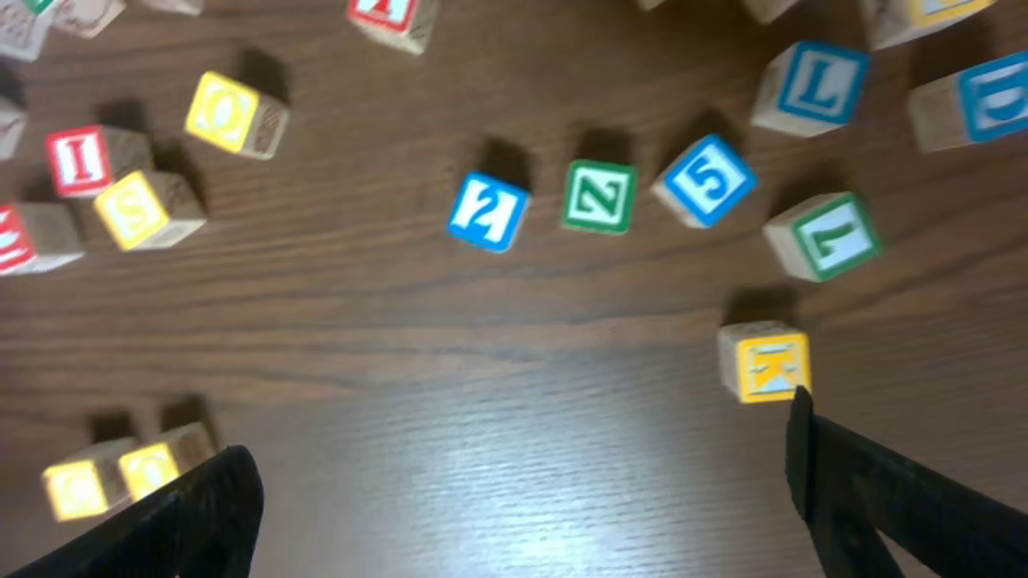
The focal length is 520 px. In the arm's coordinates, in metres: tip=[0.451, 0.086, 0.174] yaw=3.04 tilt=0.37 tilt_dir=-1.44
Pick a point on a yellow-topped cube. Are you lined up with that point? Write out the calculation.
Yellow-topped cube: at (765, 350)
Going straight down, the gripper lands at: (540, 329)
Error right in the image: about 0.103 m
Error up in the image: about -0.003 m
Image right, in the arm's axes = (cos(yaw), sin(yaw)) = (cos(3.04), sin(3.04)) = (-0.995, 0.101)
Image up, in the arm's axes = (-sin(yaw), cos(yaw)) = (-0.101, -0.995)
Move = error right * image right + error up * image up = 0.103 * (-0.995, 0.101) + (-0.003) * (-0.101, -0.995) = (-0.102, 0.013) m
Goal = tip + move = (0.451, 0.086) + (-0.102, 0.013) = (0.349, 0.099) m
Distance to move = sqrt((-0.102)^2 + 0.013^2) = 0.103 m
Lined up (within 0.02 m)? 0.103 >= 0.02, so no
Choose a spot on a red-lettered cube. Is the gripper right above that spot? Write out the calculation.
Red-lettered cube: at (98, 153)
Going straight down, the gripper lands at: (540, 329)
Error right in the image: about -0.216 m
Error up in the image: about 0.088 m
Image right, in the arm's axes = (cos(yaw), sin(yaw)) = (cos(3.04), sin(3.04)) = (-0.995, 0.101)
Image up, in the arm's axes = (-sin(yaw), cos(yaw)) = (-0.101, -0.995)
Move = error right * image right + error up * image up = -0.216 * (-0.995, 0.101) + 0.088 * (-0.101, -0.995) = (0.206, -0.109) m
Goal = tip + move = (0.451, 0.086) + (0.206, -0.109) = (0.657, -0.023) m
Distance to move = sqrt(0.206^2 + (-0.109)^2) = 0.233 m
Lined up (within 0.02 m)? 0.233 >= 0.02, so no
